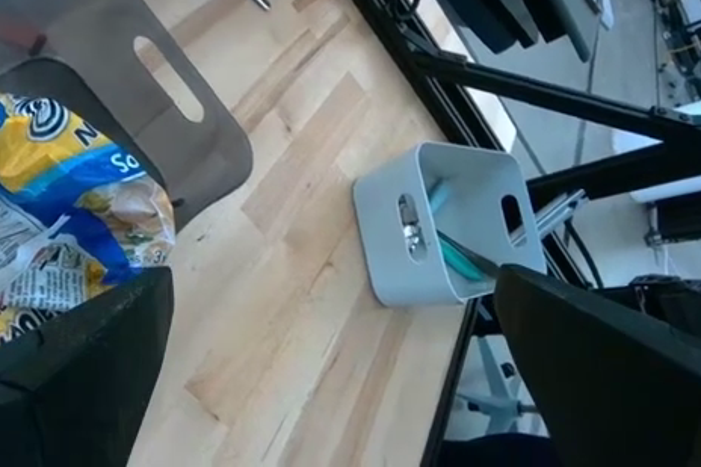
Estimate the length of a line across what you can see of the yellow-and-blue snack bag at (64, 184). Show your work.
Real size ≈ 7.9 cm
Edges: (49, 308), (74, 115)
Size in the image = √((74 − 49)² + (308 − 115)²) = 195 px
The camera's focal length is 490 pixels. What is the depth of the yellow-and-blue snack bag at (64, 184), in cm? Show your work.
Distance = focal length × real size ÷ size in the image = 490 × 7.9 ÷ 195 = 19.9 cm
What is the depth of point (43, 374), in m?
0.062
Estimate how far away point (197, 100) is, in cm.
28.1
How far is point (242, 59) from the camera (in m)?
0.409
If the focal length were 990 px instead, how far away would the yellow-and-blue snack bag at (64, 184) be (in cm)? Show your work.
Distance = focal length × real size ÷ size in the image = 990 × 7.9 ÷ 195 = 40.1 cm
